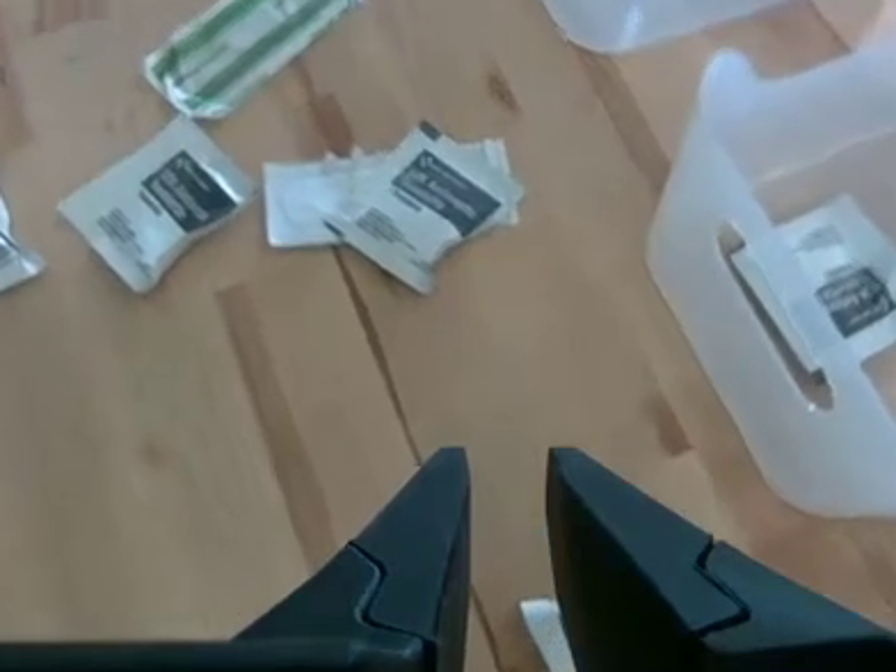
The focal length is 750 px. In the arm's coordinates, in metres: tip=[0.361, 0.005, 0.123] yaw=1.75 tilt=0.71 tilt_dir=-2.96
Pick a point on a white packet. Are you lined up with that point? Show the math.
White packet: pixel (170, 195)
Going straight down, the gripper lands at: (484, 565)
Offset right in the image ≈ -0.112 m
Offset up in the image ≈ 0.127 m
Image right, in the arm's axes = (cos(yaw), sin(yaw)) = (cos(1.75), sin(1.75)) = (-0.178, 0.984)
Image up, in the arm's axes = (-sin(yaw), cos(yaw)) = (-0.984, -0.178)
Move = offset right × image right + offset up × image up = -0.112 × (-0.178, 0.984) + 0.127 × (-0.984, -0.178) = (-0.105, -0.133) m
Goal = tip + move = (0.361, 0.005) + (-0.105, -0.133) = (0.256, -0.128) m
Length of the move = √((-0.105)² + (-0.133)²) = 0.169 m
Lined up (within 0.02 m)? 0.169 ≥ 0.02, so no
